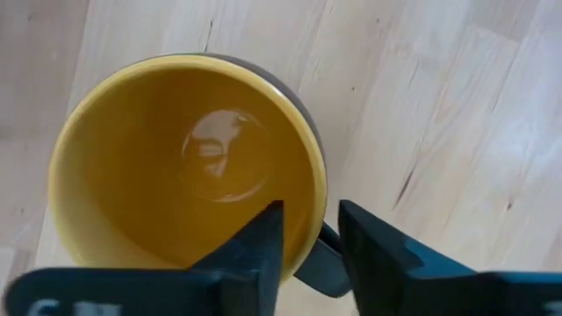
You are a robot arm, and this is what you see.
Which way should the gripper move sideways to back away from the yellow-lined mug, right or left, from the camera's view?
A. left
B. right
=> B.
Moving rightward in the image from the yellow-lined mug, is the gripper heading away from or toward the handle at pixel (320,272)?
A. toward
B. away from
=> A.
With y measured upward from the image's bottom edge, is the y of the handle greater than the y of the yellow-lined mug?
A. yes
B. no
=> B.
